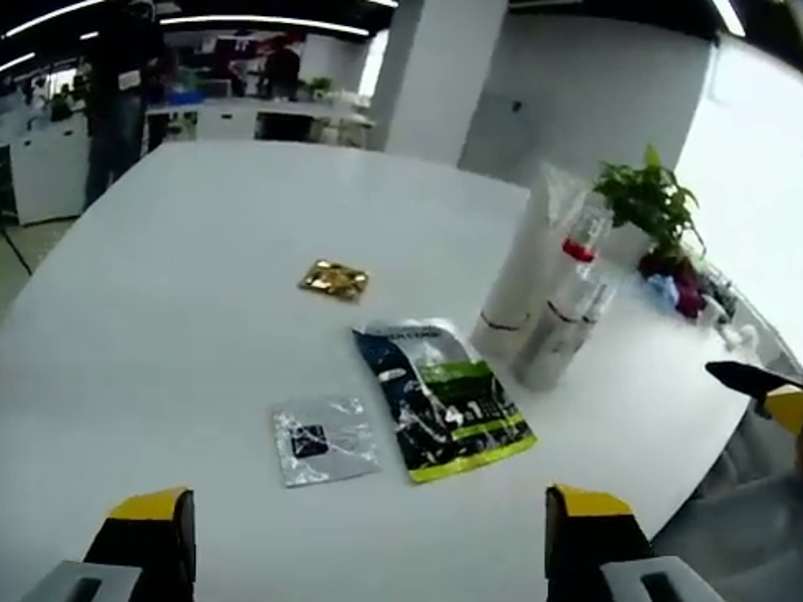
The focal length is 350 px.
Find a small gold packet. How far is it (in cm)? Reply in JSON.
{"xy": [334, 280], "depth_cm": 36.6}
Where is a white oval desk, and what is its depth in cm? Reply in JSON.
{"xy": [162, 334], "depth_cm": 26.0}
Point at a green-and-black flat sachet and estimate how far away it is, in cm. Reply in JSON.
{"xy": [443, 400], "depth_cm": 26.6}
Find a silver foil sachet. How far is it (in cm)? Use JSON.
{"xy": [324, 439], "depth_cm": 22.3}
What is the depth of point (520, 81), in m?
2.227
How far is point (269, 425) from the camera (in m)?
0.223
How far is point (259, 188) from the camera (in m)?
0.552
